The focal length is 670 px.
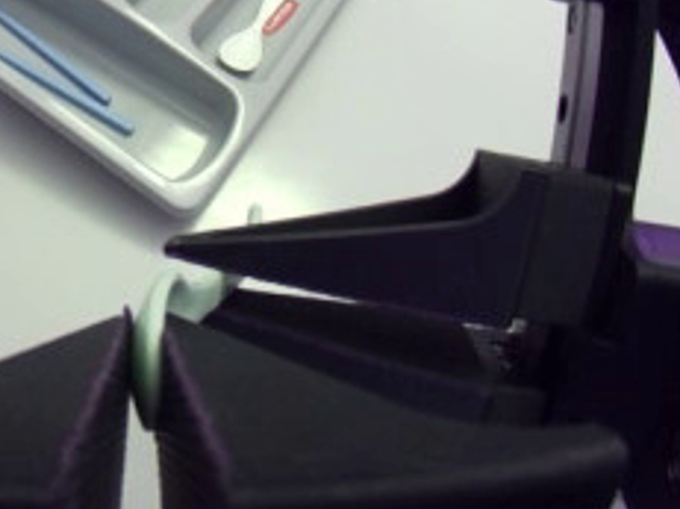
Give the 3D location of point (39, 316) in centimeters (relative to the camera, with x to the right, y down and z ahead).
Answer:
(-15.9, 3.7, 33.3)

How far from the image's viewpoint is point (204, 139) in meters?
0.40

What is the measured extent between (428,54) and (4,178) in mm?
323

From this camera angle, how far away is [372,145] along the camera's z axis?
0.45 meters

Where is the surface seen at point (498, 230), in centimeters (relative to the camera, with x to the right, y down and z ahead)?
(3.1, -0.4, 12.7)

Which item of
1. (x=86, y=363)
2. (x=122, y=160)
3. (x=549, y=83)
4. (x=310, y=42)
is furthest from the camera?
(x=549, y=83)

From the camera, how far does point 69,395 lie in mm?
62

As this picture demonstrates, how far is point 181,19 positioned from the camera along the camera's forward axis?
0.38 meters

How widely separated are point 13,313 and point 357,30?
1.039 feet

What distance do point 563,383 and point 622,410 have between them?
1.5 centimetres

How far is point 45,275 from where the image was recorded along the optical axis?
0.34 m

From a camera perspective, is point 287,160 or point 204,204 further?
point 287,160

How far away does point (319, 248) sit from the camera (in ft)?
0.44

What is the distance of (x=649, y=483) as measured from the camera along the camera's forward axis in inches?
5.26

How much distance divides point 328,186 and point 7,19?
0.24 meters

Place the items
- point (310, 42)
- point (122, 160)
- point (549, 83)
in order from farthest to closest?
1. point (549, 83)
2. point (310, 42)
3. point (122, 160)

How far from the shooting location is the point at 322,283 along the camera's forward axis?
13.6 cm

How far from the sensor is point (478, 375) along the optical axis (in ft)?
0.48

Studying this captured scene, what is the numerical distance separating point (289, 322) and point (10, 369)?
0.274 feet

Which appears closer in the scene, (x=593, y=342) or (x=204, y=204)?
(x=593, y=342)

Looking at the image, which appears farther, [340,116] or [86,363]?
[340,116]

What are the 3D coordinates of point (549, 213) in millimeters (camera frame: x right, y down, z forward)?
(42, -7, 127)
